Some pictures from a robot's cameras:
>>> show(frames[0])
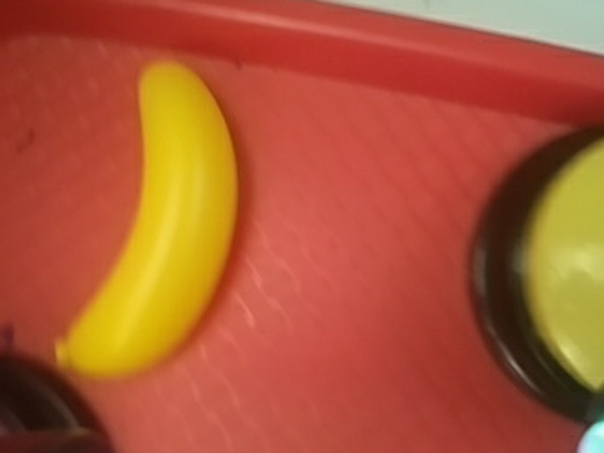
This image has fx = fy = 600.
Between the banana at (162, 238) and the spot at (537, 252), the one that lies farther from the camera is the banana at (162, 238).
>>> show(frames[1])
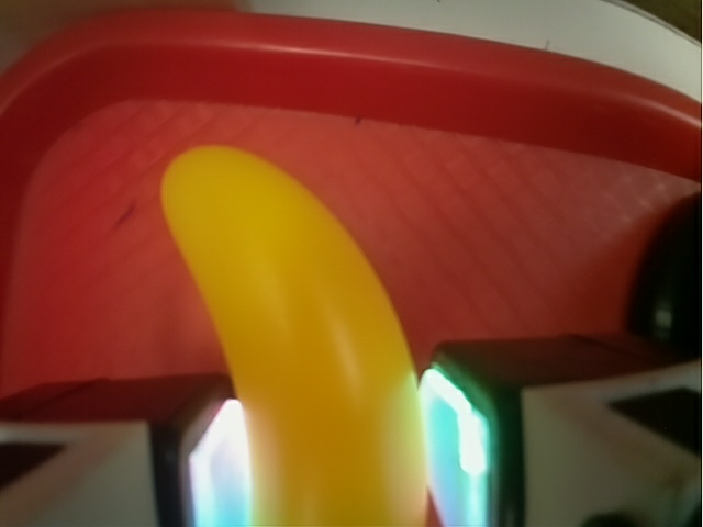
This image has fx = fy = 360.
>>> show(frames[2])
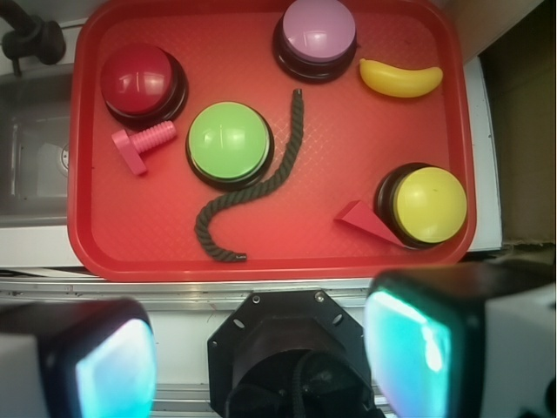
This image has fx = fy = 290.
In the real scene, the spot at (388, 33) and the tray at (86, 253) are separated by 397 mm, point to point.
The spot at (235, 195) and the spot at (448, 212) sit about 201 mm from each other.
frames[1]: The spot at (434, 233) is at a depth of 98 mm.
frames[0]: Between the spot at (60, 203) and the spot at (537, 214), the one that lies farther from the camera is the spot at (60, 203).
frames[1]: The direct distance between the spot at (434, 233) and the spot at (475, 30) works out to 64 mm.
